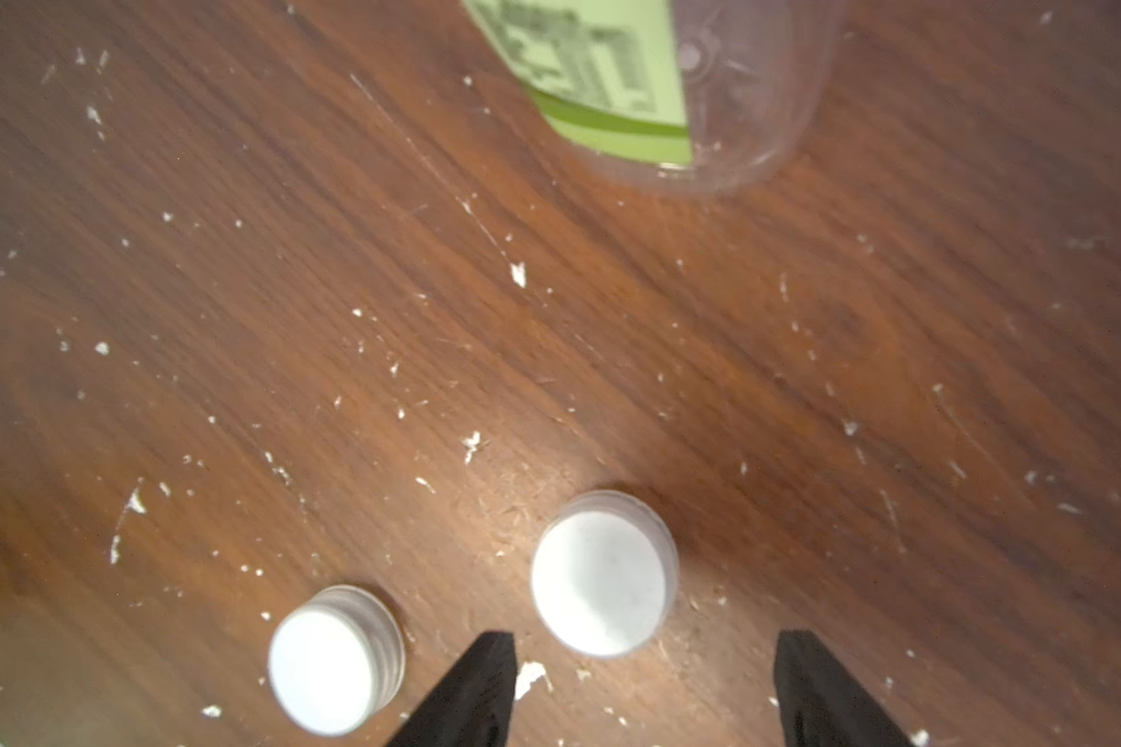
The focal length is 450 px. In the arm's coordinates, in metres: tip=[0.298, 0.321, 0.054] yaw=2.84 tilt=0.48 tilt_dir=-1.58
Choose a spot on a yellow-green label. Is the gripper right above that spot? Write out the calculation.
Yellow-green label: at (588, 54)
Where the gripper would land: (640, 610)
Error right in the picture ≈ -0.003 m
Error up in the picture ≈ 0.100 m
Picture right, in the arm's axes = (cos(yaw), sin(yaw)) = (cos(2.84), sin(2.84)) = (-0.955, 0.297)
Picture up, in the arm's axes = (-sin(yaw), cos(yaw)) = (-0.297, -0.955)
Move = error right × picture right + error up × picture up = -0.003 × (-0.955, 0.297) + 0.100 × (-0.297, -0.955) = (-0.027, -0.096) m
Goal = tip + move = (0.298, 0.321) + (-0.027, -0.096) = (0.271, 0.225) m
Distance to move = √((-0.027)² + (-0.096)²) = 0.100 m
Lined up (within 0.02 m)? 0.100 ≥ 0.02, so no
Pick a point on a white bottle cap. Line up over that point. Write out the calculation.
White bottle cap: at (606, 560)
Where the gripper would land: (640, 610)
Error right in the picture ≈ -0.009 m
Error up in the picture ≈ 0.012 m
Picture right, in the arm's axes = (cos(yaw), sin(yaw)) = (cos(2.84), sin(2.84)) = (-0.955, 0.297)
Picture up, in the arm's axes = (-sin(yaw), cos(yaw)) = (-0.297, -0.955)
Move = error right × picture right + error up × picture up = -0.009 × (-0.955, 0.297) + 0.012 × (-0.297, -0.955) = (0.005, -0.014) m
Goal = tip + move = (0.298, 0.321) + (0.005, -0.014) = (0.303, 0.307) m
Distance to move = √(0.005² + (-0.014)²) = 0.015 m
Lined up to begin with (within 0.02 m)? 0.015 < 0.02, so yes
